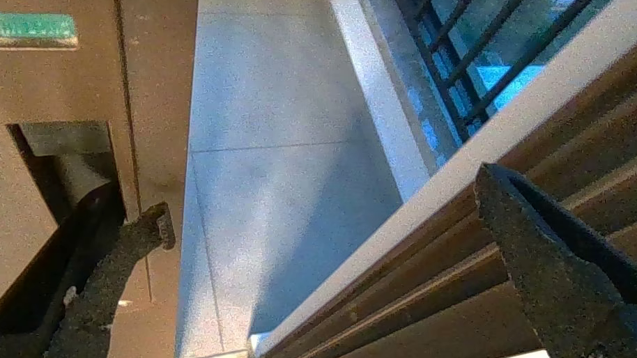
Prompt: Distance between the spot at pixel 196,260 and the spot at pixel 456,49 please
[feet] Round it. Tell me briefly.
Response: I'd say 3 feet.

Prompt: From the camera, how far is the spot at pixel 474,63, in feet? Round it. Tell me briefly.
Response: 4 feet, roughly.

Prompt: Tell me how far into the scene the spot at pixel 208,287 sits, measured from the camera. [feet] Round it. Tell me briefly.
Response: Roughly 4 feet.

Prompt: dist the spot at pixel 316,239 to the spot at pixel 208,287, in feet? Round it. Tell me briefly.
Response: I get 1 foot.

